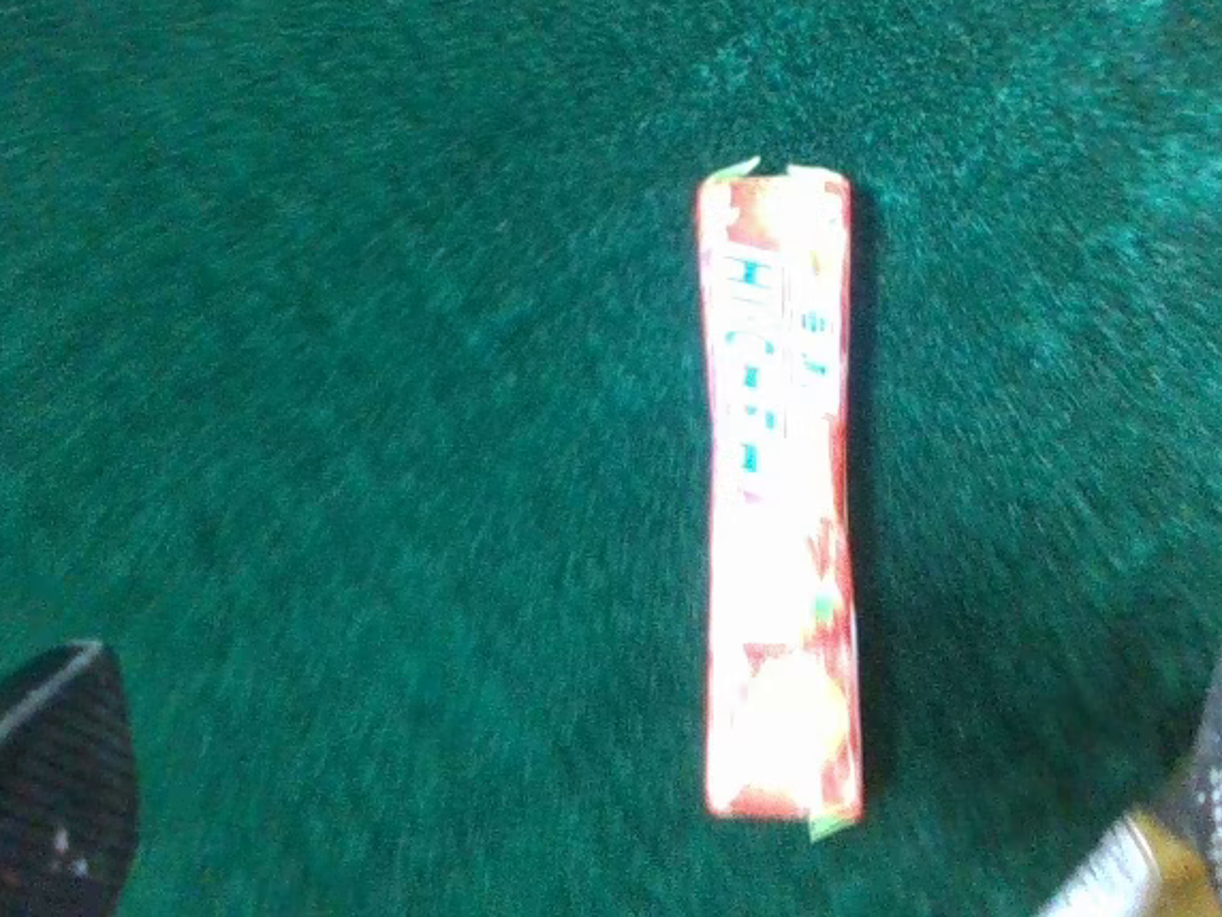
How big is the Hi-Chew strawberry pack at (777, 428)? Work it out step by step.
Actual size ≈ 12.4 cm
Opposite edges: (774, 178), (784, 817)
Size in pixels = √((784 − 774)² + (817 − 178)²) = 639 px
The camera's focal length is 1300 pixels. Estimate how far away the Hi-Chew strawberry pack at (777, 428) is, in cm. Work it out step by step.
Distance from the camera = focal length × actual size / size in pixels = 1300 × 12.4 / 639 = 25.2 cm
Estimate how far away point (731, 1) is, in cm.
28.2
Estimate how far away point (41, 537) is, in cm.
29.8
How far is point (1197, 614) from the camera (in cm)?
25.9
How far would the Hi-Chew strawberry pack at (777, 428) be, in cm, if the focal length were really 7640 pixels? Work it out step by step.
Distance from the camera = focal length × actual size / size in pixels = 7640 × 12.4 / 639 = 148.3 cm
